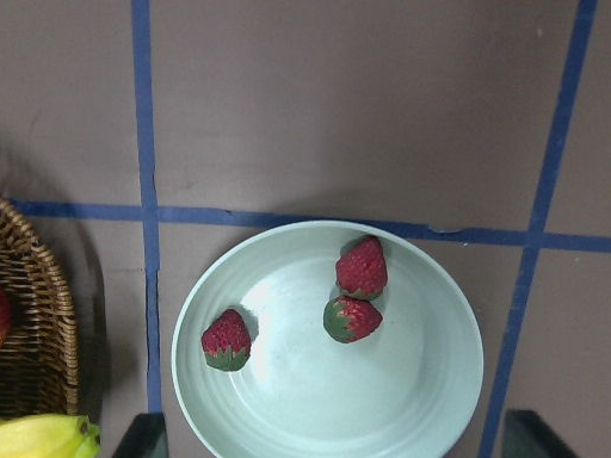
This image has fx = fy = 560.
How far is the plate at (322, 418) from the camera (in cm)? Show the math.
Real span ≈ 19.4 cm
Edge pixels: (172, 359), (482, 359)
Span in the image = 482 − 172 = 310 px
Depth = focal length × real span / span in the image = 560 × 19.4 / 310 = 35.0 cm
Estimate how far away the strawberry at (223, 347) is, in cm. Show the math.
Real span ≈ 3.2 cm
Edge pixels: (207, 364), (245, 326)
Span in the image = √((245 − 207)² + (364 − 326)²) = 54 px
Depth = focal length × real span / span in the image = 560 × 3.2 / 54 = 33.2 cm
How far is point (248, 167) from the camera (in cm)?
33.3
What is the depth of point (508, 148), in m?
0.32
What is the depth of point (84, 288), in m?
0.37
